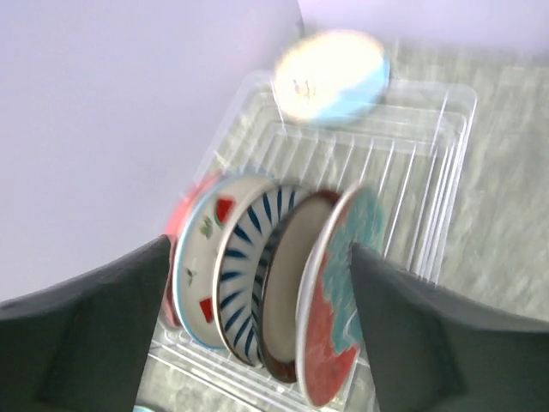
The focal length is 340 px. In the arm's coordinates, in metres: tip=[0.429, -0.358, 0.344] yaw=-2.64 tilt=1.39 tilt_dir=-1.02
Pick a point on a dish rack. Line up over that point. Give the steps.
Dish rack: pixel (405, 146)
Going straight down, the gripper lands at: (307, 302)
Error right in the picture ≈ 0.120 m
Error up in the picture ≈ 0.277 m
Picture right, in the arm's axes = (cos(yaw), sin(yaw)) = (cos(-2.64), sin(-2.64)) = (-0.877, -0.481)
Picture up, in the arm's axes = (-sin(yaw), cos(yaw)) = (0.481, -0.877)
Move = error right × picture right + error up × picture up = 0.120 × (-0.877, -0.481) + 0.277 × (0.481, -0.877) = (0.028, -0.301) m
Target = tip + move = (0.429, -0.358) + (0.028, -0.301) = (0.457, -0.659) m
Length of the move = √(0.028² + (-0.301)²) = 0.302 m
Lined up before the move (within 0.02 m)? 0.302 ≥ 0.02, so no
